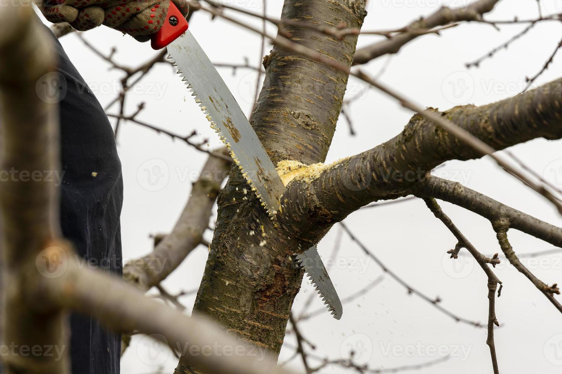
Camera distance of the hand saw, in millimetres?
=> Roughly 712mm.
